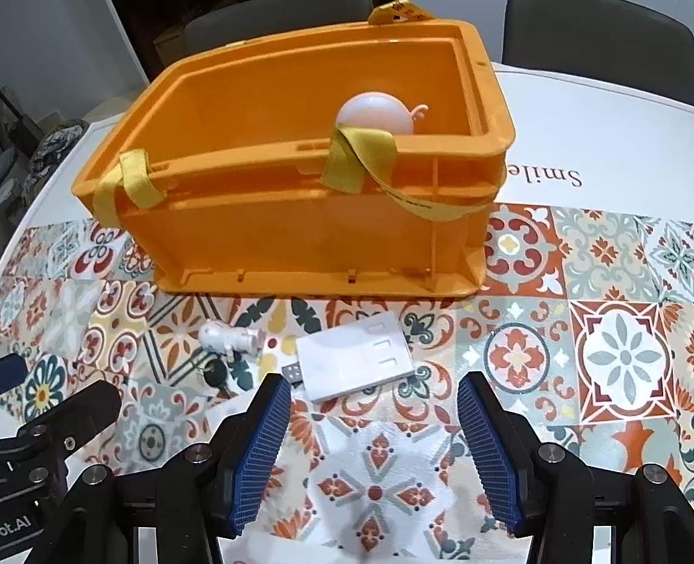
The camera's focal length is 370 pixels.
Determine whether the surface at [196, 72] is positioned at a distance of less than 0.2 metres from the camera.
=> no
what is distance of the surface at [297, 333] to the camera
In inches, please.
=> 11 inches.
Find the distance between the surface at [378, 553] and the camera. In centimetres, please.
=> It's 19 centimetres away.
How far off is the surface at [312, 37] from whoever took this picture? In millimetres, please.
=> Around 273 millimetres.
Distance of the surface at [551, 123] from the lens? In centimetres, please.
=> Roughly 37 centimetres from the viewpoint.
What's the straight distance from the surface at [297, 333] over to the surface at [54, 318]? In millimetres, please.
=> Estimated: 328 millimetres.
